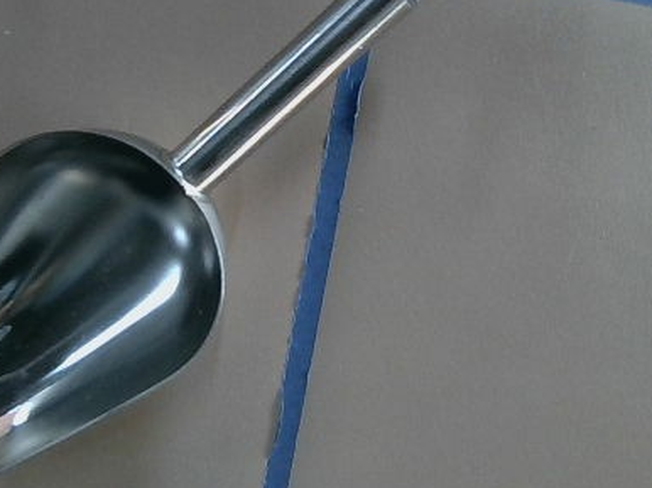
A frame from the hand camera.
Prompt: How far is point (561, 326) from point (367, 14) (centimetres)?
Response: They're about 15.3 centimetres apart.

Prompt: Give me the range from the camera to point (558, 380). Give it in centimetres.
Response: Estimated at 32.5 centimetres.

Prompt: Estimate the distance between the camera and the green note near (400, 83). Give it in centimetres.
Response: No green note in view, so I can't say.

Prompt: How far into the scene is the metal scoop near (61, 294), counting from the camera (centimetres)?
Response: Maybe 28.3 centimetres.

